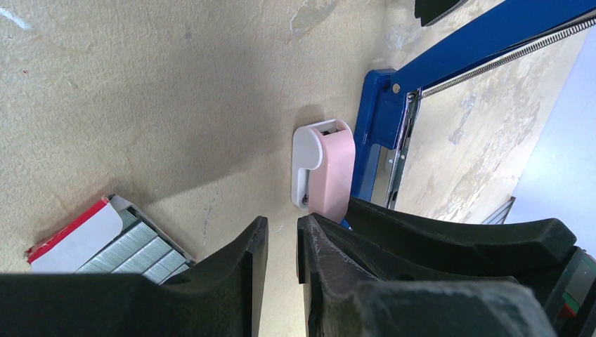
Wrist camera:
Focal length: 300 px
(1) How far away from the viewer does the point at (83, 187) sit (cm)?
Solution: 12.5 cm
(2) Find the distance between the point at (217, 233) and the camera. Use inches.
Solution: 7.1 in
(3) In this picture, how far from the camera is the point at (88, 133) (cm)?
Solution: 11.7 cm
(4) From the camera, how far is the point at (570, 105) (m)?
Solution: 0.516 m
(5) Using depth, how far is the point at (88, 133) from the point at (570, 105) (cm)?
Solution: 68.3 cm
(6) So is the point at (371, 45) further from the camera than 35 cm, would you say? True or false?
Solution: False
